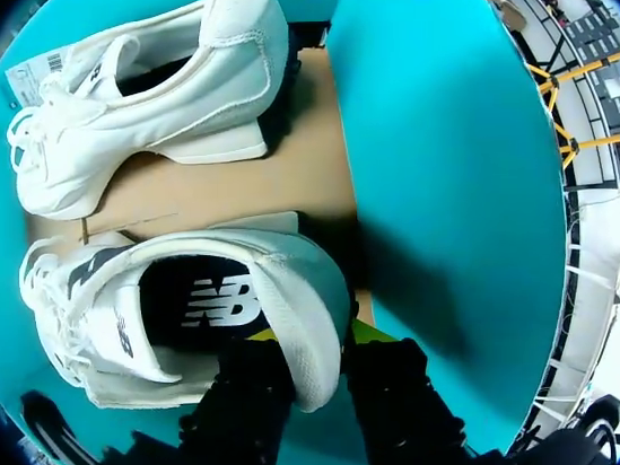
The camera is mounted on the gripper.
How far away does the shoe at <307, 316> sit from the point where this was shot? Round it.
It's about 7 cm away.
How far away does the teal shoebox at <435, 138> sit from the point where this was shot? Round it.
It's about 8 cm away.
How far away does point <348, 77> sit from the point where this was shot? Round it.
It's about 14 cm away.
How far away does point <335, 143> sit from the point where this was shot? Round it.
It's about 18 cm away.
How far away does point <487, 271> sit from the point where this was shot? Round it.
It's about 6 cm away.
